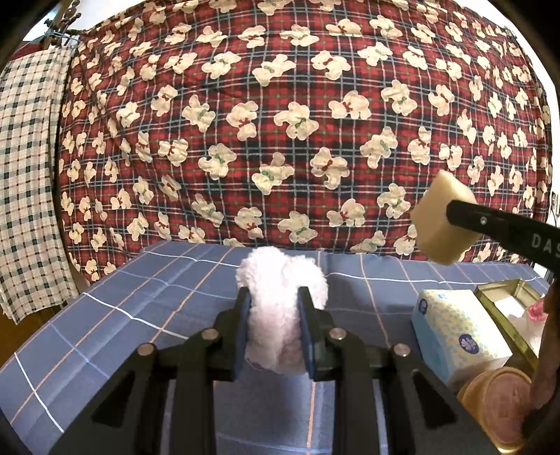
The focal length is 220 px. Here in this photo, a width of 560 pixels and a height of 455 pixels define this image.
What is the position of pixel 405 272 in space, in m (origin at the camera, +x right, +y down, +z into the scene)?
(0.251, 0.063, 0.351)

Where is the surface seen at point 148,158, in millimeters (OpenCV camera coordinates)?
(-278, -180, 392)

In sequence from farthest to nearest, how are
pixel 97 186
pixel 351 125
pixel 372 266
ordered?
1. pixel 97 186
2. pixel 372 266
3. pixel 351 125

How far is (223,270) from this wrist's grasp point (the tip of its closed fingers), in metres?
0.24

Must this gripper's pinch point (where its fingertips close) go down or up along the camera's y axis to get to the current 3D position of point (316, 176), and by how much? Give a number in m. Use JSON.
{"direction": "up", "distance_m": 0.148}

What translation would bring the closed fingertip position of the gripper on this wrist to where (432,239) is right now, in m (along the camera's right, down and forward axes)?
(0.129, -0.035, 0.009)

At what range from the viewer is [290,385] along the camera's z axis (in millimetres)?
159

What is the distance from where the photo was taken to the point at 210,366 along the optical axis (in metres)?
0.06

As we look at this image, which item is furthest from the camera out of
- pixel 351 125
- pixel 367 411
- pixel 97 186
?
pixel 97 186

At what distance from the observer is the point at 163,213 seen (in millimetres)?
470

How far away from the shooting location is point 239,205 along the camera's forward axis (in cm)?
41.0

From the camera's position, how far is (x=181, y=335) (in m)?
0.21

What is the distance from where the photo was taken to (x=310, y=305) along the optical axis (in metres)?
0.10

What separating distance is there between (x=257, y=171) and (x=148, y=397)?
37.6cm

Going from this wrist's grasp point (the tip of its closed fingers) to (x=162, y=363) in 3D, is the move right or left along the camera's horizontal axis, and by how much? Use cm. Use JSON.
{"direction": "left", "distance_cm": 4.2}

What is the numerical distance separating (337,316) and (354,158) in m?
0.27

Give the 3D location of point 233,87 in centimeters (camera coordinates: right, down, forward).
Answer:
(-7.5, -28.0, 31.6)

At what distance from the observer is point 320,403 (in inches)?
5.51

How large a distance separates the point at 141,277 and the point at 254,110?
1.161 ft

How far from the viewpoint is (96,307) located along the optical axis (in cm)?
22.1

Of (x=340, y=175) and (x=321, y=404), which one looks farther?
(x=340, y=175)

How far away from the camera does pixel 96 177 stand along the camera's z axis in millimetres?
445

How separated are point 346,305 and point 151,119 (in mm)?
514

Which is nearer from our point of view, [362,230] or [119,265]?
[362,230]

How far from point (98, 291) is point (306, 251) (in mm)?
401

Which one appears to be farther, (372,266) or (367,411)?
(372,266)

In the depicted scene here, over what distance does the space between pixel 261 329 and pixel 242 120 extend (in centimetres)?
35.6
